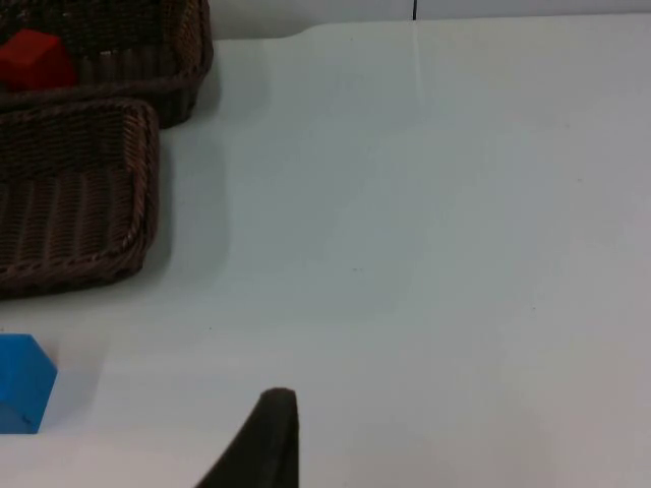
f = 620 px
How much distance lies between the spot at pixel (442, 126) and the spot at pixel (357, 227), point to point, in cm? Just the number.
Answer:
15.6
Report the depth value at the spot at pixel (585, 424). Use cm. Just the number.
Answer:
40.1
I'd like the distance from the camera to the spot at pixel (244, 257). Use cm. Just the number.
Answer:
50.6
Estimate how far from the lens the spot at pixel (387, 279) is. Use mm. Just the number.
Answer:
484
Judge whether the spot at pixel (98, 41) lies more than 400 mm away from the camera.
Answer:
Yes.
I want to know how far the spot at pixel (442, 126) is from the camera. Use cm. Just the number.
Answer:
60.1
